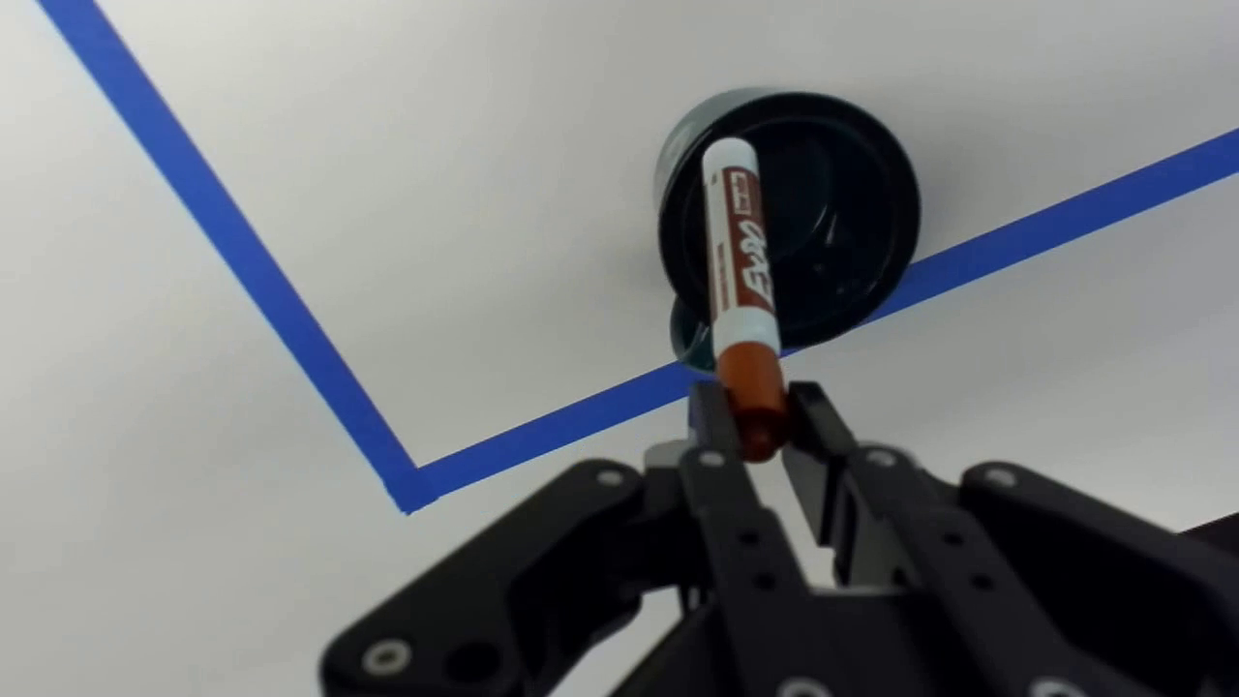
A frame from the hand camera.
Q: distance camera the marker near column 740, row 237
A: 21.4 cm.
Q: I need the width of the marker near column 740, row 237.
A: 1.8 cm.
